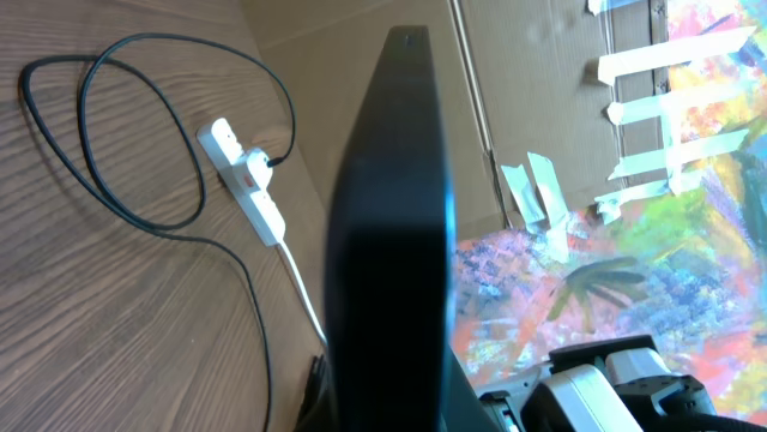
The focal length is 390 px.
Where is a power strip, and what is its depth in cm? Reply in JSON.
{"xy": [243, 169], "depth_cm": 54.0}
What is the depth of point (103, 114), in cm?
36.9
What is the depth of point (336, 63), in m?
0.885
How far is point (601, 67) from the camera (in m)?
0.879
